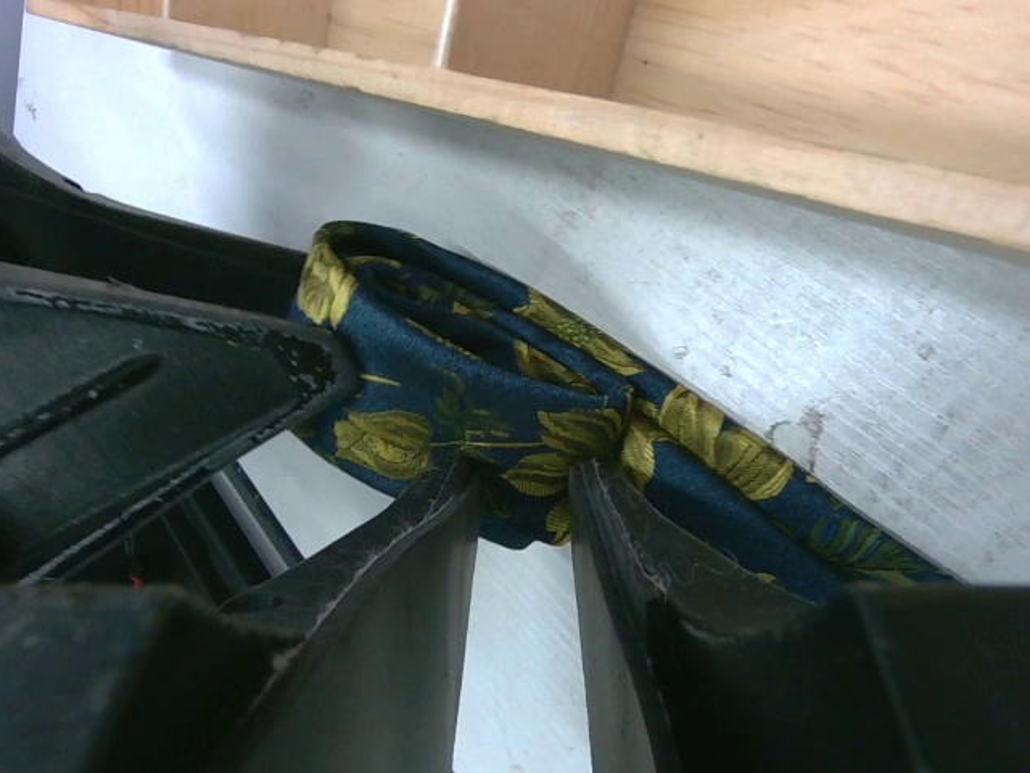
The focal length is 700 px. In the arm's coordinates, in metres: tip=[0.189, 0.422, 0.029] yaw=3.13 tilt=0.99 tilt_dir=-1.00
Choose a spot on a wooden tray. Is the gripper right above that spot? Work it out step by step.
Wooden tray: at (1011, 121)
Where the gripper would land: (524, 471)
Error right in the picture ≈ 0.082 m
Error up in the picture ≈ 0.063 m
Picture right, in the arm's axes = (cos(yaw), sin(yaw)) = (cos(3.13), sin(3.13)) = (-1.000, 0.012)
Picture up, in the arm's axes = (-sin(yaw), cos(yaw)) = (-0.012, -1.000)
Move = error right · picture right + error up · picture up = 0.082 · (-1.000, 0.012) + 0.063 · (-0.012, -1.000) = (-0.083, -0.062) m
Target = tip + move = (0.189, 0.422) + (-0.083, -0.062) = (0.106, 0.360) m
Length of the move = √((-0.083)² + (-0.062)²) = 0.104 m
Lined up (within 0.02 m)? 0.104 ≥ 0.02, so no
